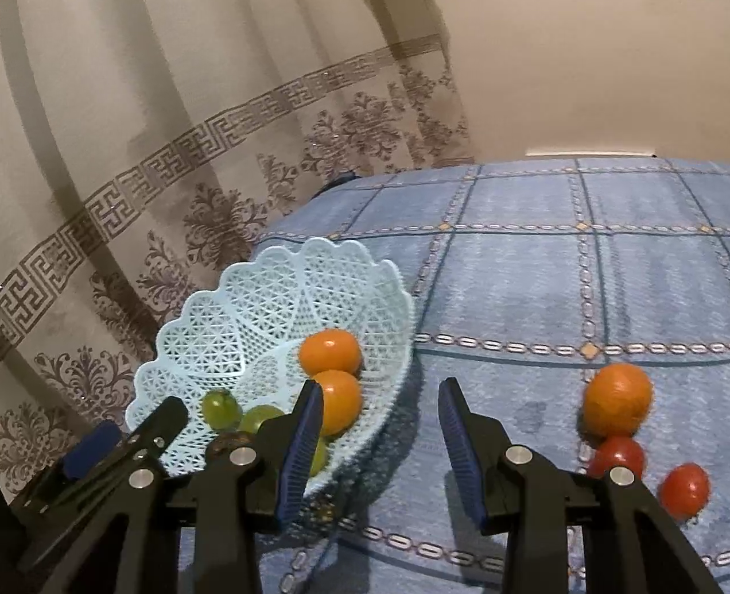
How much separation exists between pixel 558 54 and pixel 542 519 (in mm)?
1051

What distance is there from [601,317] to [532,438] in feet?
0.313

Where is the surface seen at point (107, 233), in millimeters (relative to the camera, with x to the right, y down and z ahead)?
(-249, -60, 269)

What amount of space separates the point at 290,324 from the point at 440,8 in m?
0.986

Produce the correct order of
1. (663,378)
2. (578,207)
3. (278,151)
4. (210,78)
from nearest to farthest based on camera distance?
(663,378) < (578,207) < (210,78) < (278,151)

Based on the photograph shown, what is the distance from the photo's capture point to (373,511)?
16.1 centimetres

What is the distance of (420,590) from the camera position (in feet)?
0.401

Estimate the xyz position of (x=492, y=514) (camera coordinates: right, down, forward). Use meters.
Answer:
(0.026, 0.045, 0.060)

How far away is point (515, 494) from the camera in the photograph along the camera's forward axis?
6.4 cm

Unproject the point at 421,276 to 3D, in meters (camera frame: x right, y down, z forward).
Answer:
(0.046, -0.017, 0.282)

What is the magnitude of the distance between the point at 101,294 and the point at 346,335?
1.013 ft

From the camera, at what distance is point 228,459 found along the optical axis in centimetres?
7.3

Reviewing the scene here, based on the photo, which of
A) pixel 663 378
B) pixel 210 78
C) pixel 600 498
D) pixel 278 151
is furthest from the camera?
pixel 278 151

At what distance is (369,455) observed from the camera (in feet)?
0.620

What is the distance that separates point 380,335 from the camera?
0.231 metres

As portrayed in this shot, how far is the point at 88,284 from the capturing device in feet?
1.000

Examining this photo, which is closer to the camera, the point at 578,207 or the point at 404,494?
the point at 404,494

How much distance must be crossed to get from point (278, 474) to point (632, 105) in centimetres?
110.6

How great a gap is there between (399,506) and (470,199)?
0.988 feet

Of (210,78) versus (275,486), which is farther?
(210,78)

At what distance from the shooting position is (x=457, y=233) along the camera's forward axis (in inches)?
12.11

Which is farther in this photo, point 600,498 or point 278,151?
point 278,151

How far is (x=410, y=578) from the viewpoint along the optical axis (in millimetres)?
128
